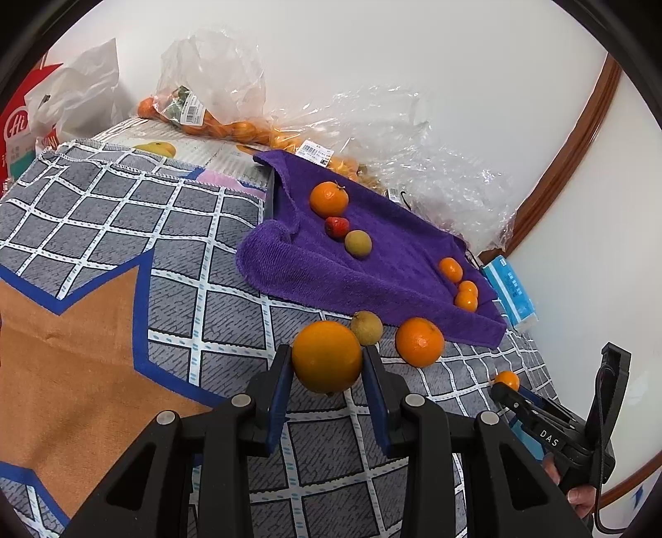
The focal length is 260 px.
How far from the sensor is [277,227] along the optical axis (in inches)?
6.14

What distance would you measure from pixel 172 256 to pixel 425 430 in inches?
6.24

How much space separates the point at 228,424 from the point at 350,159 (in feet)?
1.400

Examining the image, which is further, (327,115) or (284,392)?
(327,115)

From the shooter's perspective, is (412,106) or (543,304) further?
(543,304)

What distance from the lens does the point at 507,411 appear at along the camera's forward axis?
0.209m

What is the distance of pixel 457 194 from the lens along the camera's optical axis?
0.397 m

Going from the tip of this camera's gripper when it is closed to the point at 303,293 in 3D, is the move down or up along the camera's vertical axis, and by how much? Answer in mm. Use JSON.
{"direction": "up", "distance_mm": 31}

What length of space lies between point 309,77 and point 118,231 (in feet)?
1.382

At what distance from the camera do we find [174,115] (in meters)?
0.242

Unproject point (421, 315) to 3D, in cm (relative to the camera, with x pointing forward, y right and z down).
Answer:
(20.4, 8.0, 2.3)

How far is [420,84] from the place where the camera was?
0.363 m

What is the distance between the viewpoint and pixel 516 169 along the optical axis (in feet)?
1.665

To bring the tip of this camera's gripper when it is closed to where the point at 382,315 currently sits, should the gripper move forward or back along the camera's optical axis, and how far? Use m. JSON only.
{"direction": "forward", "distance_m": 0.060}

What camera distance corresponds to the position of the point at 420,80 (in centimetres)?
35.5

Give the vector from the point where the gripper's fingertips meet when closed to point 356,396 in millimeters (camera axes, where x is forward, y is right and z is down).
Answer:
(10, 18, 29)

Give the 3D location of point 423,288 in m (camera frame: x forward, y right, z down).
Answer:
(0.287, 0.115, 0.000)

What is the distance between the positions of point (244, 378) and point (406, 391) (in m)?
0.078

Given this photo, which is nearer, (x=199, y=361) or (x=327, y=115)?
(x=199, y=361)

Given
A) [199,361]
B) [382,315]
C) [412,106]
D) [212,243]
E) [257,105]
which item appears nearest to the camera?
[199,361]

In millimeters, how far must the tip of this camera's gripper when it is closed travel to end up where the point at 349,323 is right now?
57

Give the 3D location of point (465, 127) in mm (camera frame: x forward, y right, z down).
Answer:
(432, 316, -366)

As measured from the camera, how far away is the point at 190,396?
96 millimetres

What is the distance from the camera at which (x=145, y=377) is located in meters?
0.088

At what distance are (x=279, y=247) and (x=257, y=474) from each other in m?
0.120

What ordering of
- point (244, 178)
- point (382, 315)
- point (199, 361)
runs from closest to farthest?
point (199, 361) → point (382, 315) → point (244, 178)

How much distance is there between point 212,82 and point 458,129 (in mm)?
504
